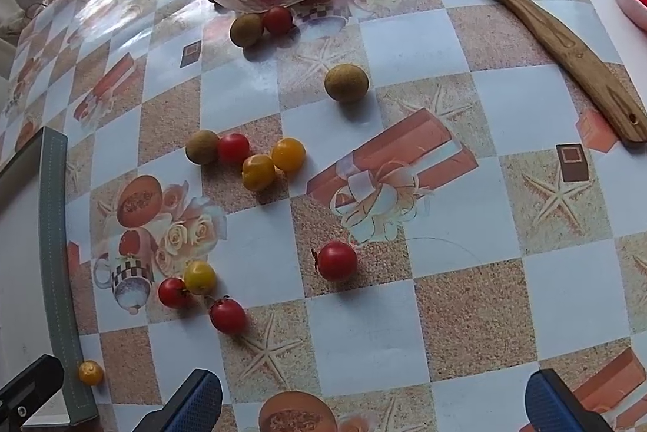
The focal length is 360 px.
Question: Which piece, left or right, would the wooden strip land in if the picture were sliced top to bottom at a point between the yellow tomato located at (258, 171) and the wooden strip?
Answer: right

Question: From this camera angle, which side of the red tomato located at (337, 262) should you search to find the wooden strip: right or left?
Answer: right

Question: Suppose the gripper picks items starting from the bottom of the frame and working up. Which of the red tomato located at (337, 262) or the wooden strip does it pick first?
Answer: the red tomato

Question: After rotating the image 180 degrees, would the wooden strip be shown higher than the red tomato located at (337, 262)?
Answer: no

